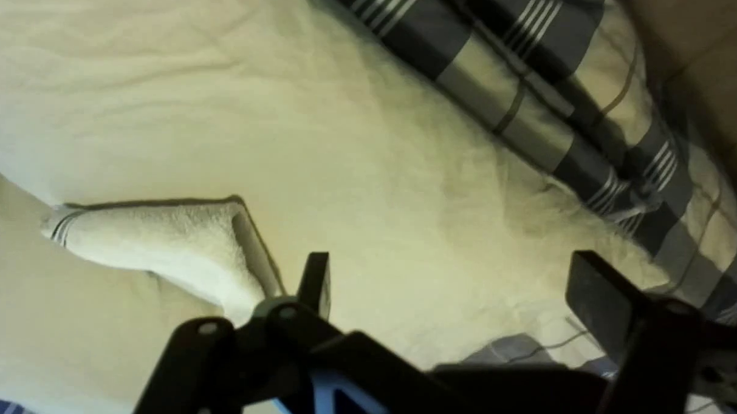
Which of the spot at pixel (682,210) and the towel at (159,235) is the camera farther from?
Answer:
My answer is the spot at pixel (682,210).
